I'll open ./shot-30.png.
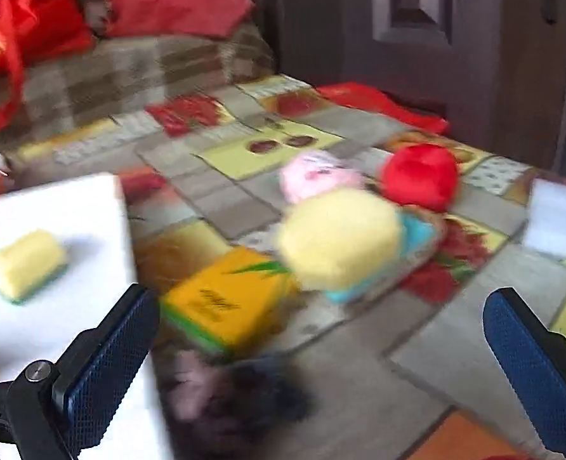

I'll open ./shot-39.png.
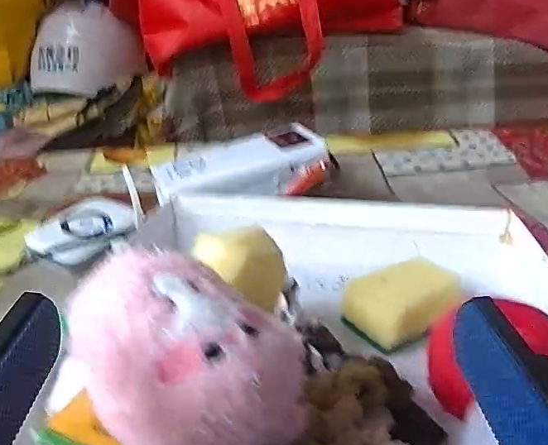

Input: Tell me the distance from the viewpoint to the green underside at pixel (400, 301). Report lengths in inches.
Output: 10.0 in
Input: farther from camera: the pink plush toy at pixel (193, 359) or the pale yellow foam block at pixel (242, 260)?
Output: the pale yellow foam block
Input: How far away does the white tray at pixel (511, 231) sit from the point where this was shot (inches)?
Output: 12.7 in
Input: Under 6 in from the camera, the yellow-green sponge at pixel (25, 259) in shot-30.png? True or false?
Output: false
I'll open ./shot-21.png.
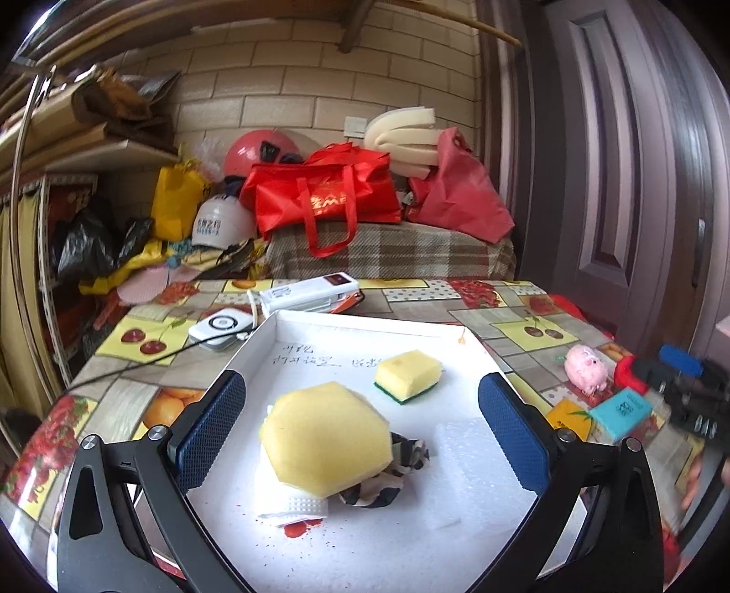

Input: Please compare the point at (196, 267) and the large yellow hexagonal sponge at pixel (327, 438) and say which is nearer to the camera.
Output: the large yellow hexagonal sponge at pixel (327, 438)
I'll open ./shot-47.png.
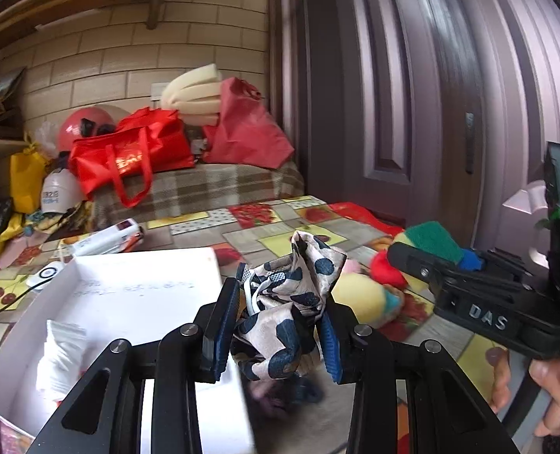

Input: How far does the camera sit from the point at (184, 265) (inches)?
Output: 13.3 in
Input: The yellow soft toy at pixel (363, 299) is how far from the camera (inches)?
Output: 7.9 in
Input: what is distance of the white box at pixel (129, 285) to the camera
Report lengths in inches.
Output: 11.7 in
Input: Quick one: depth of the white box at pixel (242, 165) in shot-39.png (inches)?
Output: 16.4 in
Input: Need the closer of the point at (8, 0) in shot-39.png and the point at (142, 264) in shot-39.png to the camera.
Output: the point at (142, 264) in shot-39.png
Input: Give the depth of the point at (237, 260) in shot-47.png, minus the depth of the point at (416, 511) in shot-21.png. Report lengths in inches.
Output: 10.2 in
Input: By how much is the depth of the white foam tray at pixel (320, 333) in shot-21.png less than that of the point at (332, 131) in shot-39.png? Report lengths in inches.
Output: 15.3 in
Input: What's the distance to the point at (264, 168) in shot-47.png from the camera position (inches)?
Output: 30.6 in
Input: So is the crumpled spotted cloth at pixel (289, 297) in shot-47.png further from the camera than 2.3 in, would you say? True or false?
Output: true
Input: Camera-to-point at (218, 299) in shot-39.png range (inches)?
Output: 5.6 in
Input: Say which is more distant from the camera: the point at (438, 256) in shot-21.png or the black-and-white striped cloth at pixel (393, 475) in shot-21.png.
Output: the point at (438, 256) in shot-21.png
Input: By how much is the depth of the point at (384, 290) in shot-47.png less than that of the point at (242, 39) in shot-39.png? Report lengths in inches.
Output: 16.7 in
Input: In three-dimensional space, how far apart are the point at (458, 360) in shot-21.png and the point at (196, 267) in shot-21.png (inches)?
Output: 26.8 in
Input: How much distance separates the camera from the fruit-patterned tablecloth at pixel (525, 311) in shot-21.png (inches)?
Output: 20.7 in
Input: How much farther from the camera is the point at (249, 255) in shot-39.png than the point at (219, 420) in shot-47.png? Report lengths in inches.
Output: 4.0 in
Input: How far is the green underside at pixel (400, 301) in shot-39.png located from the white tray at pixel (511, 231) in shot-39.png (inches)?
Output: 4.9 in
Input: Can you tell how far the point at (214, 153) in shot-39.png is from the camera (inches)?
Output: 17.4 in
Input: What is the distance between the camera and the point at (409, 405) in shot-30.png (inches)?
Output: 6.7 in
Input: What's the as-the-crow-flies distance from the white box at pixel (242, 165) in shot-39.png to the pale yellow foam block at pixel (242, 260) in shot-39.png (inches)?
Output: 7.8 in
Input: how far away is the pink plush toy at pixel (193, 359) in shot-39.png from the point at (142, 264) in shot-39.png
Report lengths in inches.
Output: 1.4 in
